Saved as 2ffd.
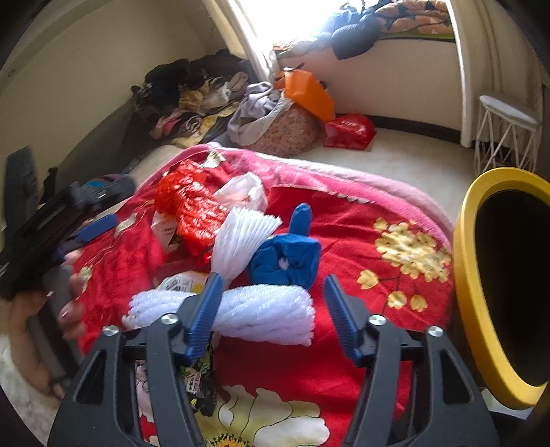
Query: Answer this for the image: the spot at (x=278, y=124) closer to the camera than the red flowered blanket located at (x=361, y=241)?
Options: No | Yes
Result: No
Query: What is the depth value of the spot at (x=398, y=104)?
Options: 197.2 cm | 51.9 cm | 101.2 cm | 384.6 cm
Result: 101.2 cm
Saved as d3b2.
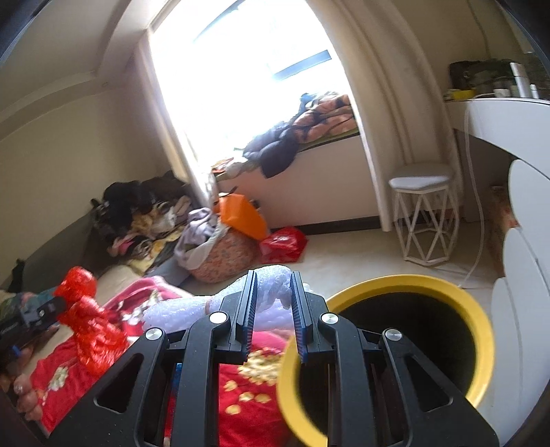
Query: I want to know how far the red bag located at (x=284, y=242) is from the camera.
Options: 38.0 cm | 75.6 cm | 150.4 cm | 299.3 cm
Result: 150.4 cm
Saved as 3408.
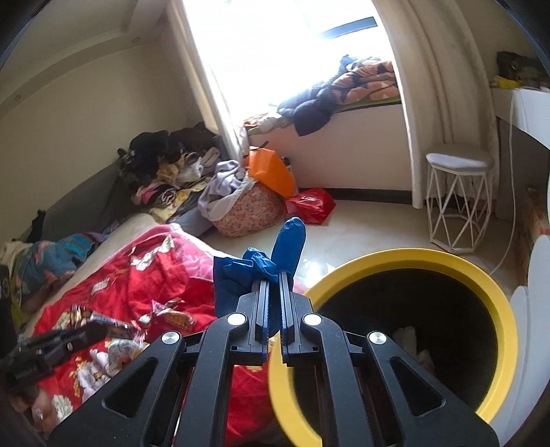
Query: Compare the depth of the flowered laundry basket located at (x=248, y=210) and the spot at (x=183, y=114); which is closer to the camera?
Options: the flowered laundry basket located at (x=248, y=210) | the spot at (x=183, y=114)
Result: the flowered laundry basket located at (x=248, y=210)
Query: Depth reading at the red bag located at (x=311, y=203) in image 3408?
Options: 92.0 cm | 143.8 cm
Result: 143.8 cm
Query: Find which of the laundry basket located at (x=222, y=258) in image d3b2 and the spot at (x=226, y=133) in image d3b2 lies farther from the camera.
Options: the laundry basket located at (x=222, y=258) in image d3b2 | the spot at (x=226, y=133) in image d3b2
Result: the spot at (x=226, y=133) in image d3b2
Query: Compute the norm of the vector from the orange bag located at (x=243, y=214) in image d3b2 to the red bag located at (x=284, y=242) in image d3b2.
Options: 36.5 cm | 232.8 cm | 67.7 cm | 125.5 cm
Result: 36.5 cm
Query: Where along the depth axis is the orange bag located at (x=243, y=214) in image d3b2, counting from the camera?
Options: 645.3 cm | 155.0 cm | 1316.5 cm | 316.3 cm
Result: 155.0 cm
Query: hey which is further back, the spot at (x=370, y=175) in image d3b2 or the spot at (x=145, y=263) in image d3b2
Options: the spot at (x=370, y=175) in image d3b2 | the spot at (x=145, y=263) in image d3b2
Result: the spot at (x=145, y=263) in image d3b2
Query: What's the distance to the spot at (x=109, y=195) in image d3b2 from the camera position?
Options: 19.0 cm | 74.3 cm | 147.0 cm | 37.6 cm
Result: 147.0 cm
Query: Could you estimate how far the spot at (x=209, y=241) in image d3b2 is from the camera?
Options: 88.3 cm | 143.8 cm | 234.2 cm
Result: 143.8 cm
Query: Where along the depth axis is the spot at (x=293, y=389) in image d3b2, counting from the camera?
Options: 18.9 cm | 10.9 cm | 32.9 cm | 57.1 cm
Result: 18.9 cm
